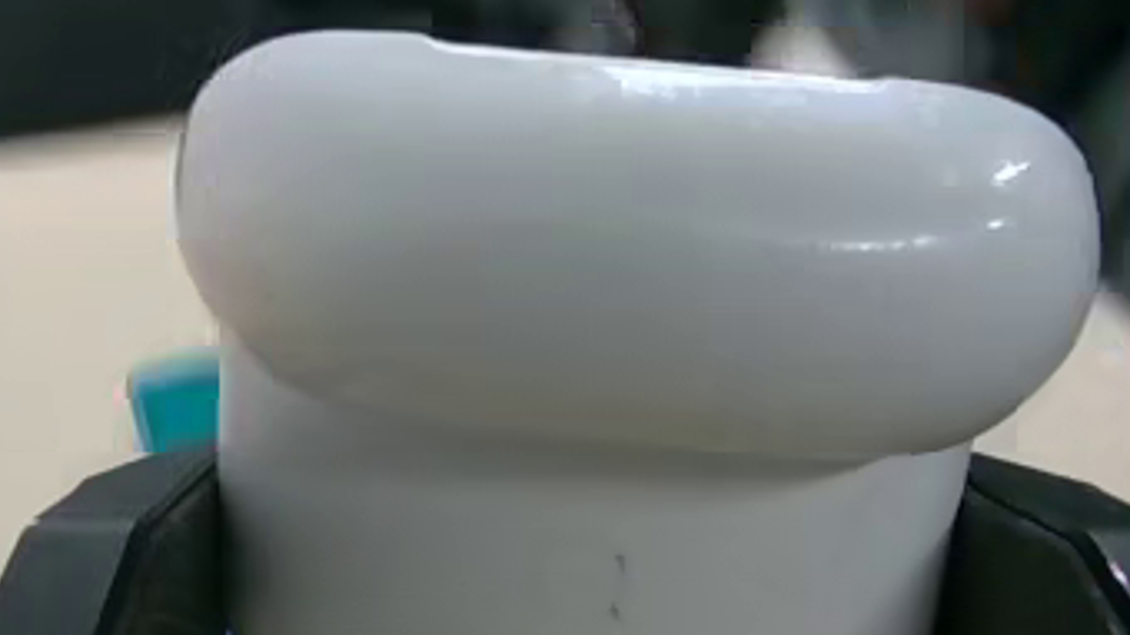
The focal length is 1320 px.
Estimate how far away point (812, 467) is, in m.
0.082
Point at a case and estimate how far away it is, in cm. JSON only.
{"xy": [633, 403], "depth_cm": 7.7}
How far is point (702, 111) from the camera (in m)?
0.078
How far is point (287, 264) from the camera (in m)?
0.077
